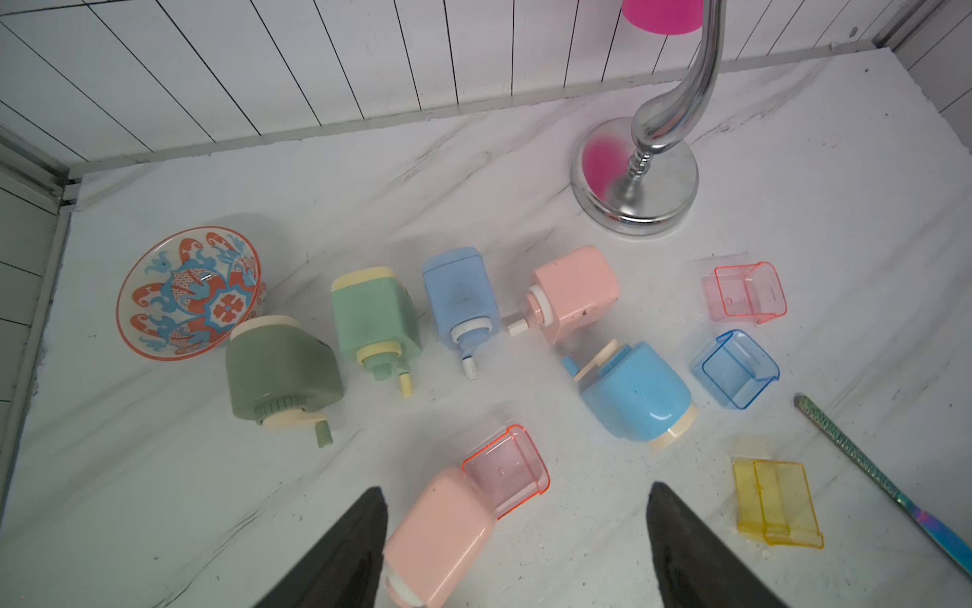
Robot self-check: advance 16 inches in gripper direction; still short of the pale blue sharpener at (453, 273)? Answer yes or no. no
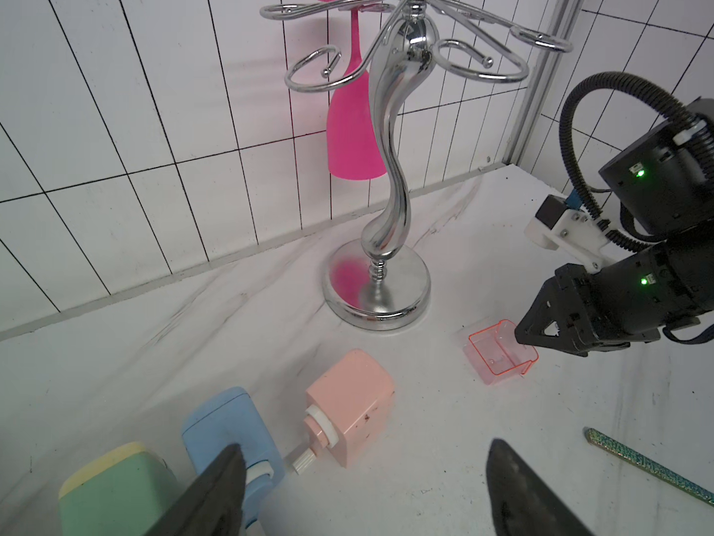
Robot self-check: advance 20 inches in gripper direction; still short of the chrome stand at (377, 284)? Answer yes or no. no
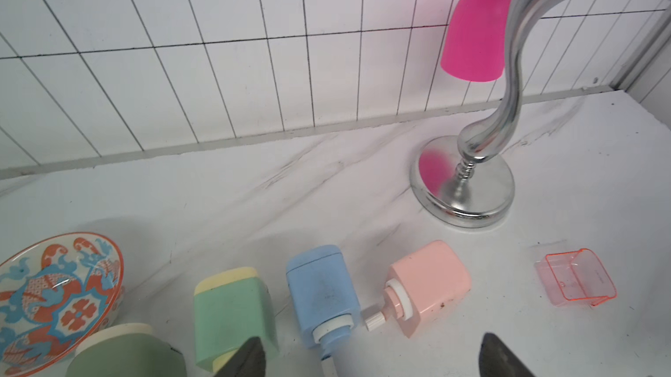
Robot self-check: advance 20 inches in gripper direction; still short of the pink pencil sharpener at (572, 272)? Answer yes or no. no
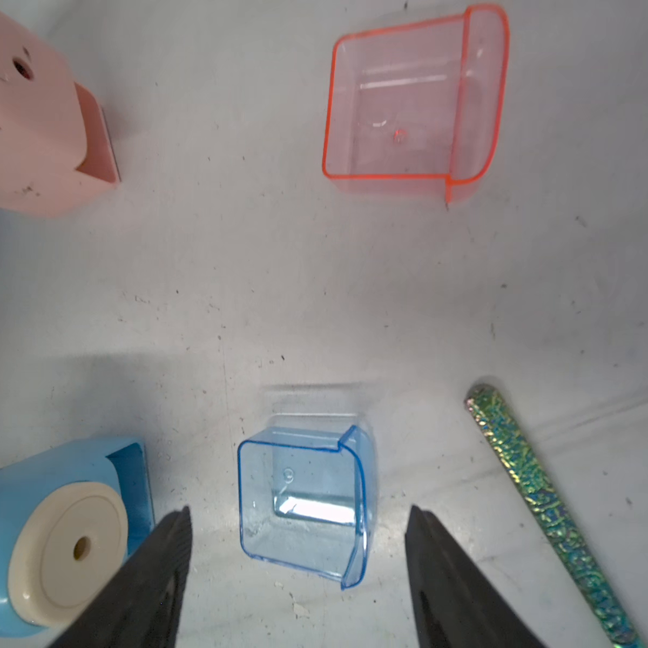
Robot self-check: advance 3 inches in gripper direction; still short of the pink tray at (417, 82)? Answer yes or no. yes
